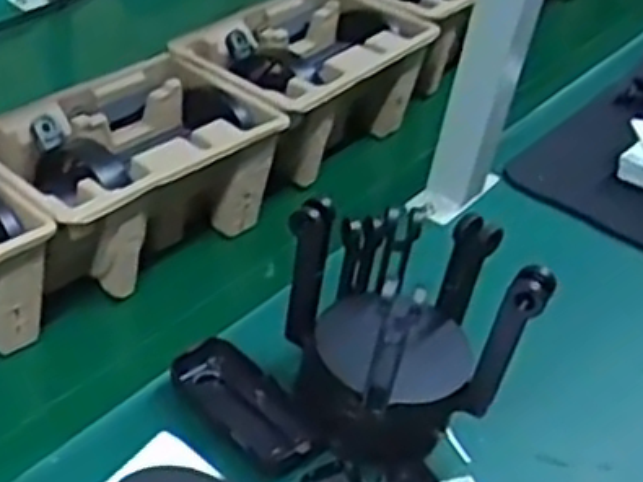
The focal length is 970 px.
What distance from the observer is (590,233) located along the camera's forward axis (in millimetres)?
896

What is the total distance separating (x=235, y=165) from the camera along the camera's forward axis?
2.606ft

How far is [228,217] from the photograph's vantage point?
81.4 cm

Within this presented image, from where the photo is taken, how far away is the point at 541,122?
105.8cm

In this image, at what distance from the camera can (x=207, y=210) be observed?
0.811 meters

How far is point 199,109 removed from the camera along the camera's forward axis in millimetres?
804

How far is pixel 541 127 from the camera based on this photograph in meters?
1.050

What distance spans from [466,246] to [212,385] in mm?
190

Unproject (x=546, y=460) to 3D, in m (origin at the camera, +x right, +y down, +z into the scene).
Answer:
(0.146, 0.146, 0.668)

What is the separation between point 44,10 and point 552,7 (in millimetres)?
644

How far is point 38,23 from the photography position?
1.182 metres

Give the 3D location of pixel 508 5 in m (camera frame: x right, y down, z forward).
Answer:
(0.139, -0.179, 0.792)

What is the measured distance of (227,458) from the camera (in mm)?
598

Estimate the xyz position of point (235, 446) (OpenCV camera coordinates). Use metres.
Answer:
(-0.055, 0.132, 0.612)

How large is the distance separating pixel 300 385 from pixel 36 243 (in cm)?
20.1

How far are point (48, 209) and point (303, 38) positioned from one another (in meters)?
0.394
